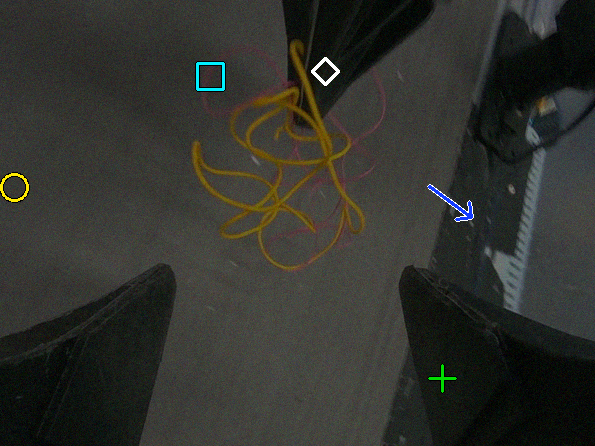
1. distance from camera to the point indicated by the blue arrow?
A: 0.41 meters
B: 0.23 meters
A
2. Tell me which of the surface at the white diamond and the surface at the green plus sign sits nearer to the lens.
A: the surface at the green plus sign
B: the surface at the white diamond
A
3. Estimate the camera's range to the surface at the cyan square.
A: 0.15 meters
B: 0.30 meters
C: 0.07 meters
B
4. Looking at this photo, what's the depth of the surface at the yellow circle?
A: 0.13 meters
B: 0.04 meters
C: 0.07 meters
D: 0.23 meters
D
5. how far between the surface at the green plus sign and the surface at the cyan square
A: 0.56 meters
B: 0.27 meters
B
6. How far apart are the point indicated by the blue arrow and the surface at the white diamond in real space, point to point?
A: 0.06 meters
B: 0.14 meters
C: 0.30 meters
C
